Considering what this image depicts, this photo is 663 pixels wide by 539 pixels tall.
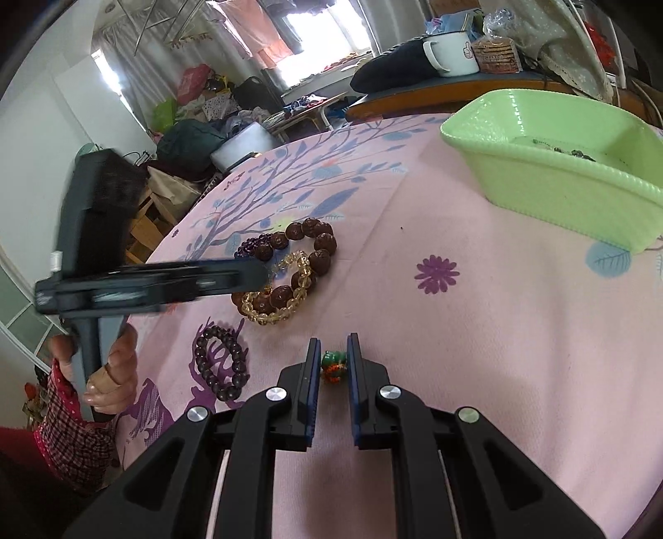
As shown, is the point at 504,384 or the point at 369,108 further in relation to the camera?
the point at 369,108

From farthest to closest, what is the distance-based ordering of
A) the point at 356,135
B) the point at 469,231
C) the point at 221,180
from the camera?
the point at 221,180
the point at 356,135
the point at 469,231

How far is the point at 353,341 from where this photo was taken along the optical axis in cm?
11.1

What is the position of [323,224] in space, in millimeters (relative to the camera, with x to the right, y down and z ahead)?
(-8, -45, 193)

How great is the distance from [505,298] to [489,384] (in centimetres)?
4.2

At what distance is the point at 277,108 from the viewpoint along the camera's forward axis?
177.6 cm

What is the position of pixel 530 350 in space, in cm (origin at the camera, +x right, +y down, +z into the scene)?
(8.3, 2.9, 8.1)

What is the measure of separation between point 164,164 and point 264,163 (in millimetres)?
1351

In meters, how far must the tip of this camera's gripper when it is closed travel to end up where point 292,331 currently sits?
0.038

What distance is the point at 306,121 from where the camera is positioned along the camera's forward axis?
156.7cm

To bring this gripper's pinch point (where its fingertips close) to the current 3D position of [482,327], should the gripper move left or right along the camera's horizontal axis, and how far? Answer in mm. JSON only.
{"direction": "right", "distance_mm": 66}

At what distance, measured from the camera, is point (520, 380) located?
3.00 inches

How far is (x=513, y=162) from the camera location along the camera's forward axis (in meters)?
0.095

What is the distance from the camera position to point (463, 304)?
0.367 ft

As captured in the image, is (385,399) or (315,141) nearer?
(385,399)

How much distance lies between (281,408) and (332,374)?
0.152ft

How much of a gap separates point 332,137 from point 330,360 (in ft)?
1.393

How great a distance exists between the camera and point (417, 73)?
0.322 metres

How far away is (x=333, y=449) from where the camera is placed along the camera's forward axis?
96 millimetres

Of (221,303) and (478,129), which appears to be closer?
(478,129)

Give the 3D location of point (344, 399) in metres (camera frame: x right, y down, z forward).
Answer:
(0.005, 0.055, 0.110)

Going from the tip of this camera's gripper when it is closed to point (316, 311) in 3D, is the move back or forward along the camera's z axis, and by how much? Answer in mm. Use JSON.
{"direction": "forward", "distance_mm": 26}

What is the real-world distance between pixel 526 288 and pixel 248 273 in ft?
0.512

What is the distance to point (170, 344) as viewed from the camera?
223 mm

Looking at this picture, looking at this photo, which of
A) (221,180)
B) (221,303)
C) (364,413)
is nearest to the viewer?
(364,413)

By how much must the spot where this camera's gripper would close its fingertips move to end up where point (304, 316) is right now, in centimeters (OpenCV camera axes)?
(-1.9, -1.5, 2.9)

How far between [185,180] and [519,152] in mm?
1861
